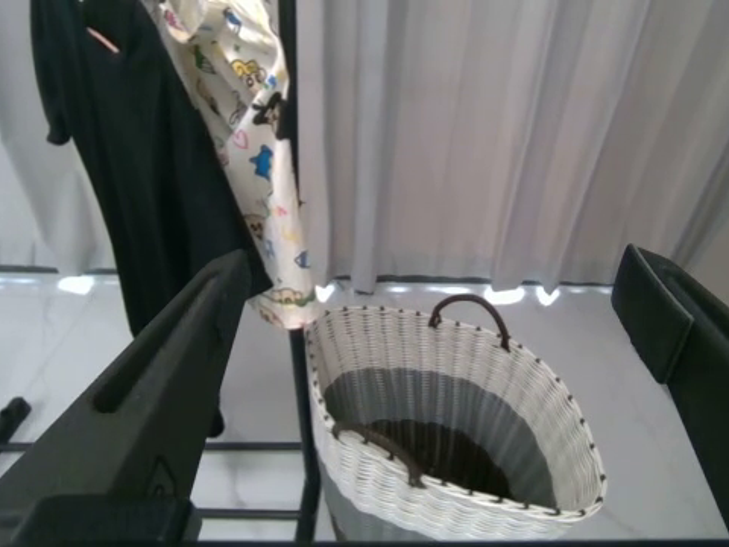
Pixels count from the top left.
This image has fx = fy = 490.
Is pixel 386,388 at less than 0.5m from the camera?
No.
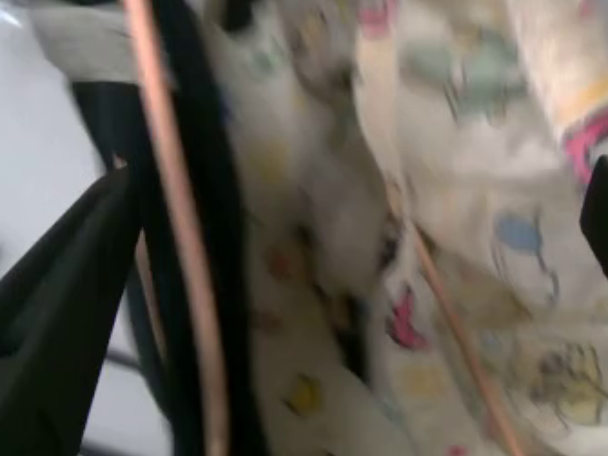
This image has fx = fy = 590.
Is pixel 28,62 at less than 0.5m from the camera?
No.
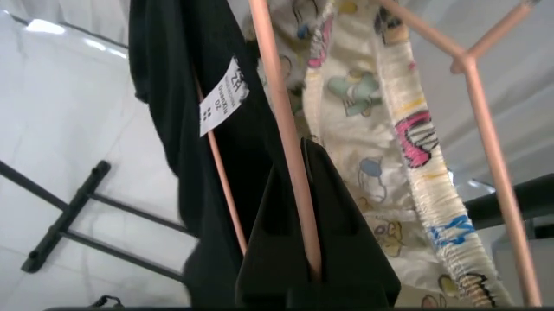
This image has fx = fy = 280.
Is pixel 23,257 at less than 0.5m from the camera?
No.
